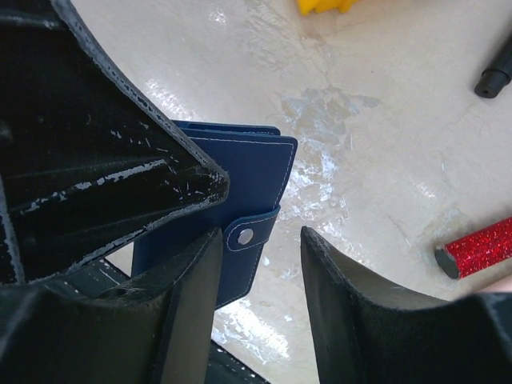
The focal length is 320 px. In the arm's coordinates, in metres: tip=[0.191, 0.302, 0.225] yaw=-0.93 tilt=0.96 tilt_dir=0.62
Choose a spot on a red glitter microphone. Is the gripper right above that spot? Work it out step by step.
Red glitter microphone: at (486, 247)
Spot straight below the gripper: (258, 233)
Error right in the image ≈ 0.251 m
Error up in the image ≈ -0.020 m
Image right, in the arm's axes = (cos(yaw), sin(yaw)) = (cos(-0.93), sin(-0.93)) = (0.598, -0.802)
Image up, in the arm's axes = (-sin(yaw), cos(yaw)) = (0.802, 0.598)
Move = error right × image right + error up × image up = 0.251 × (0.598, -0.802) + (-0.020) × (0.802, 0.598) = (0.134, -0.213) m
New position = tip + move = (0.191, 0.302) + (0.134, -0.213) = (0.325, 0.089) m
Length of the move = √(0.134² + (-0.213)²) = 0.252 m
Lined up (within 0.02 m)? 0.252 ≥ 0.02, so no
